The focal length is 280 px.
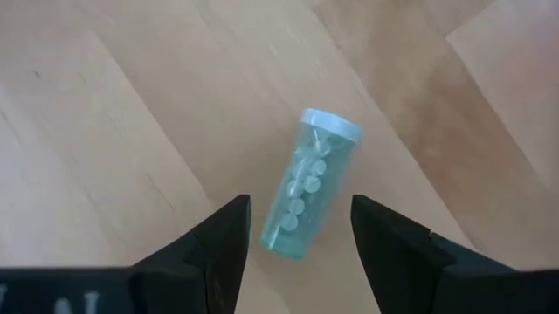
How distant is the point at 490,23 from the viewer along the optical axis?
0.461ft

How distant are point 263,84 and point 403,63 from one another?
7.1 centimetres

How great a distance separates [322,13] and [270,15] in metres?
0.026

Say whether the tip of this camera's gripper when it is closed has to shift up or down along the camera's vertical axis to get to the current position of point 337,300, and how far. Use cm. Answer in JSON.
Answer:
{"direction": "down", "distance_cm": 5.3}

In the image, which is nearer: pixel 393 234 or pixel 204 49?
pixel 393 234

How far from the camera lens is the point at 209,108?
0.452 ft

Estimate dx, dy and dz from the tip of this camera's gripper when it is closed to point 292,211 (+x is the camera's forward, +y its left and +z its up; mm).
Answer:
(12, 5, -5)

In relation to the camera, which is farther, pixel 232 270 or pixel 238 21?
pixel 238 21

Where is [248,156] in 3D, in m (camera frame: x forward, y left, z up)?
(0.138, 0.015, 0.000)

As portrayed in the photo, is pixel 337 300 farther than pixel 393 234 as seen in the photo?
Yes

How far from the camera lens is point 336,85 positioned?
0.139m

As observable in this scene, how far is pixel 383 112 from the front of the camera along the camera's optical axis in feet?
0.457

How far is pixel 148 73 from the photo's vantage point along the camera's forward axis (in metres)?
0.138

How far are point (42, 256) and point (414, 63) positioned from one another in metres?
0.208

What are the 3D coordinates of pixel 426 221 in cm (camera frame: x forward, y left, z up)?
(13.9, -7.3, -3.3)

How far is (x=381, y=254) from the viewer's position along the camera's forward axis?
0.264 ft

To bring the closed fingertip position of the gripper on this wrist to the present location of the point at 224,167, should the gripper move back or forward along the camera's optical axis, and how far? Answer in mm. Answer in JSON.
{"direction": "forward", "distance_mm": 29}

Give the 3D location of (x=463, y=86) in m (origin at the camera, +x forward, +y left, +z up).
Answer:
(0.140, -0.093, 0.035)

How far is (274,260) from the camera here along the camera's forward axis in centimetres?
13.8

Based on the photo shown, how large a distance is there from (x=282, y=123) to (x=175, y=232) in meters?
0.075

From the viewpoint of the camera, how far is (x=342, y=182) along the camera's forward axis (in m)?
0.138

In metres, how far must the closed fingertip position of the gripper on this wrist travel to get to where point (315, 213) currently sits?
0.014

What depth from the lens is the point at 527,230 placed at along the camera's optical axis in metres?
0.140

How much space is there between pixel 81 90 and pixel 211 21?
2.87 inches

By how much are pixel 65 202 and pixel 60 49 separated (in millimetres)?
76
